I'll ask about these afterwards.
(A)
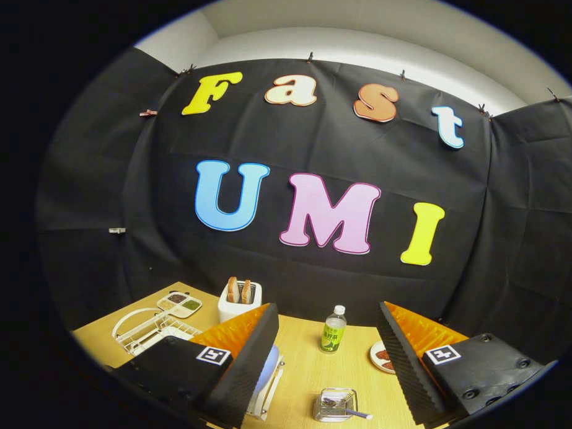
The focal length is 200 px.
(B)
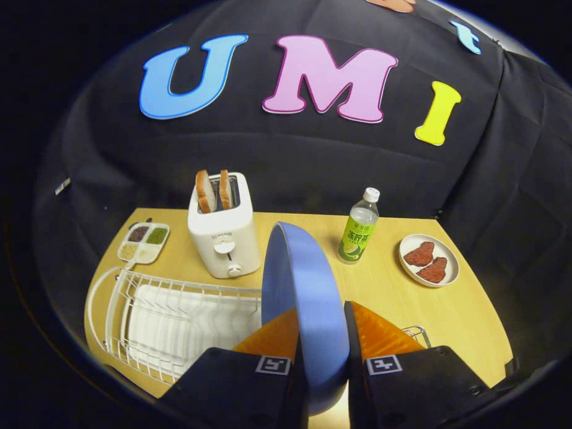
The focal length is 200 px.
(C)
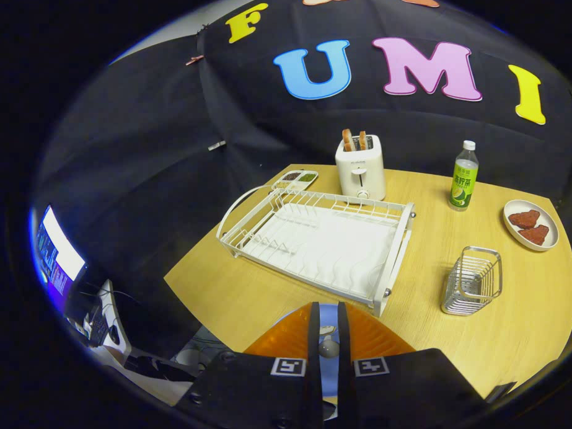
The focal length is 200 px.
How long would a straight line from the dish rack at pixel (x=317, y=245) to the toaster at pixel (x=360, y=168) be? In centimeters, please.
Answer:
roughly 23.6 centimeters
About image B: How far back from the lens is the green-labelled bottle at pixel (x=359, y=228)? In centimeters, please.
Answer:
roughly 37.7 centimeters
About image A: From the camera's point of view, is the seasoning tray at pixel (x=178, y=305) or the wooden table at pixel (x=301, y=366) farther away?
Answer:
the seasoning tray
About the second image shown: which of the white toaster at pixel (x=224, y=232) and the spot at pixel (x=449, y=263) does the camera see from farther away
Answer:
the spot at pixel (x=449, y=263)
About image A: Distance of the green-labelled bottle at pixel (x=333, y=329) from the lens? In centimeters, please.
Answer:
roughly 45.1 centimeters
